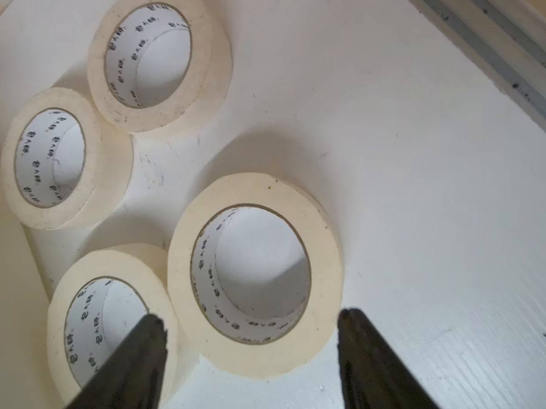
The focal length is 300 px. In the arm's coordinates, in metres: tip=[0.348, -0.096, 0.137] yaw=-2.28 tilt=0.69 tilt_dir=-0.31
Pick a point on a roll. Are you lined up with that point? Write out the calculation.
Roll: at (252, 346)
Where the gripper would land if lowered straight down: (298, 269)
Offset right in the picture ≈ -0.024 m
Offset up in the picture ≈ -0.039 m
Picture right, in the arm's axes = (cos(yaw), sin(yaw)) = (cos(-2.28), sin(-2.28)) = (-0.651, -0.759)
Picture up, in the arm's axes = (-sin(yaw), cos(yaw)) = (0.759, -0.651)
Move = offset right * picture right + offset up * picture up = -0.024 * (-0.651, -0.759) + (-0.039) * (0.759, -0.651) = (-0.014, 0.044) m
New position = tip + move = (0.348, -0.096) + (-0.014, 0.044) = (0.334, -0.052) m
Length of the move = sqrt((-0.014)^2 + 0.044^2) = 0.046 m
Lined up (within 0.02 m)? 0.046 >= 0.02, so no
